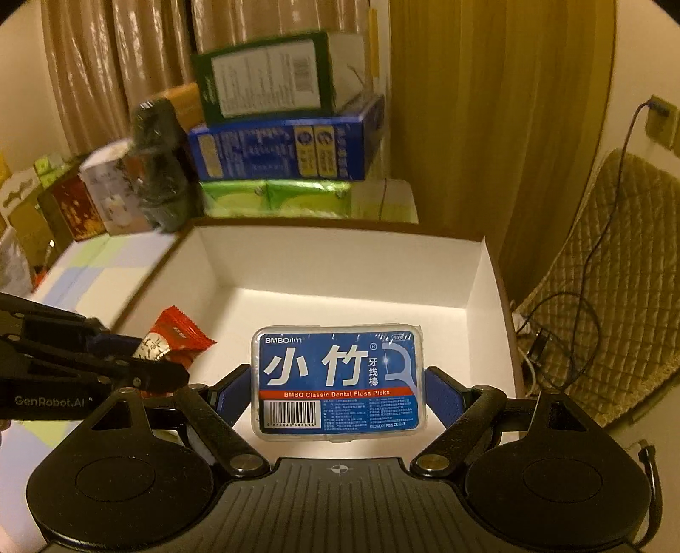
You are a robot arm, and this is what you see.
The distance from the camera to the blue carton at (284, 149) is 407 millimetres.
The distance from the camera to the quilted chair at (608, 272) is 450 millimetres.
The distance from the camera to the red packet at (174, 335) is 182 millimetres.
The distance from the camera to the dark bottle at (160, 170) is 456 millimetres.
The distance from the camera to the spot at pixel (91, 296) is 445 millimetres.
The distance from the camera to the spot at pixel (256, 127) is 390 millimetres.
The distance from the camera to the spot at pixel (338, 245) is 340 millimetres.
